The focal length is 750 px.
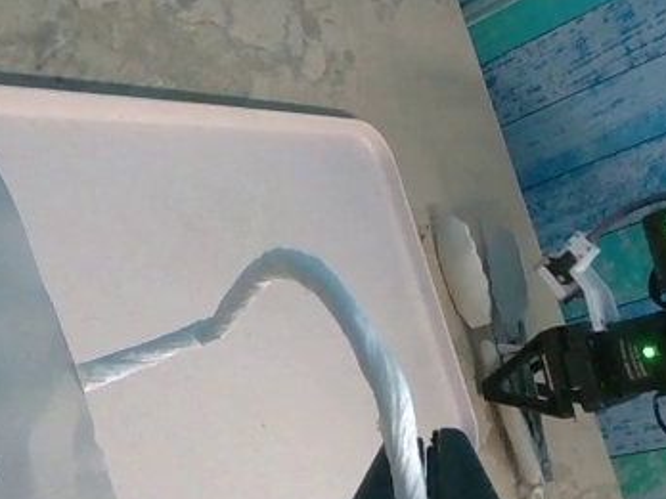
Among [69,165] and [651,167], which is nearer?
[69,165]

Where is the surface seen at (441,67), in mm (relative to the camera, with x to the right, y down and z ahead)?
(109, -183, 738)

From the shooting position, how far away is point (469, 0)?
86.0cm

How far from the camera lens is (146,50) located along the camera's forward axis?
17.17 inches

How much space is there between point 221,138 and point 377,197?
0.15 meters

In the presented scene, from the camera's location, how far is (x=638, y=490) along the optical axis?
0.81 metres

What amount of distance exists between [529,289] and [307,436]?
372 mm

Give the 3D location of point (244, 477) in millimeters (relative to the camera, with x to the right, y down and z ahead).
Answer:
(-44, 116, 397)

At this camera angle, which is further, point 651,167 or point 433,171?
point 651,167

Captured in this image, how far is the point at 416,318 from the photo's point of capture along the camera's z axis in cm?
56.4

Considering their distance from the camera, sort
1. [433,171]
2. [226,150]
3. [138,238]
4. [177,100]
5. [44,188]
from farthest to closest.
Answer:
[433,171] > [226,150] > [177,100] > [138,238] > [44,188]

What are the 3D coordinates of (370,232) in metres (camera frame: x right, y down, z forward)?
(0.028, -0.013, 0.550)

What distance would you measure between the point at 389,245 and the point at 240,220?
5.96 inches

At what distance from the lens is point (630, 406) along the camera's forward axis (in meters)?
0.81

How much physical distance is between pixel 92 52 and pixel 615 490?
64.5cm

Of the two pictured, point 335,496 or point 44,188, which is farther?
point 335,496

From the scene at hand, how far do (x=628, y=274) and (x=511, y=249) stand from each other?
0.550 feet

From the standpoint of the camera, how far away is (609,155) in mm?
799

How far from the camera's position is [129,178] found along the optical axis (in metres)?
0.40

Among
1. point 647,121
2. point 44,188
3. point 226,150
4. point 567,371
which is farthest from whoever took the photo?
point 647,121

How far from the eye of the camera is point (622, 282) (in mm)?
802

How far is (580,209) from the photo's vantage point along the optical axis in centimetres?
82.4

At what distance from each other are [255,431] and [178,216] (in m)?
0.12
